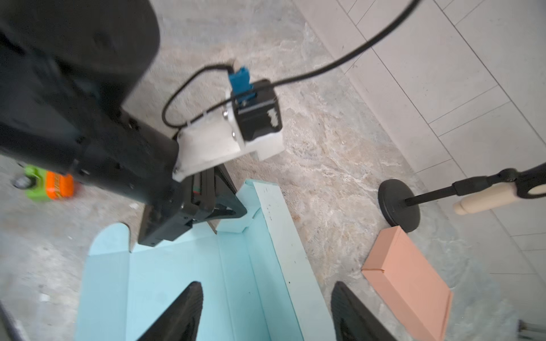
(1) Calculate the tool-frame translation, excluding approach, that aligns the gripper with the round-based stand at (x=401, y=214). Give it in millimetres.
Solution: 302 mm right, 155 mm down
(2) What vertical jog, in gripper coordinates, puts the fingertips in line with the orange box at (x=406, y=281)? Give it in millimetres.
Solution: 197 mm down
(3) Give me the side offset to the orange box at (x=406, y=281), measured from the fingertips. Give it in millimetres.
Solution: 248 mm right
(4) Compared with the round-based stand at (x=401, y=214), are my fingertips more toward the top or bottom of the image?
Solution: bottom
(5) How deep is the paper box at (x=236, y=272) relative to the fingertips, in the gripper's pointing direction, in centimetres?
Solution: 11.7 cm
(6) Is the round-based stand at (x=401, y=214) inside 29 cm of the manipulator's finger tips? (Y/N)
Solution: N
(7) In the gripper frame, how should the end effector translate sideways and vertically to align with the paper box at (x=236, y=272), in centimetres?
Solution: 3.3 cm left, 12.7 cm down
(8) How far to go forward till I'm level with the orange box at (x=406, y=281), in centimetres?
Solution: 15.7 cm
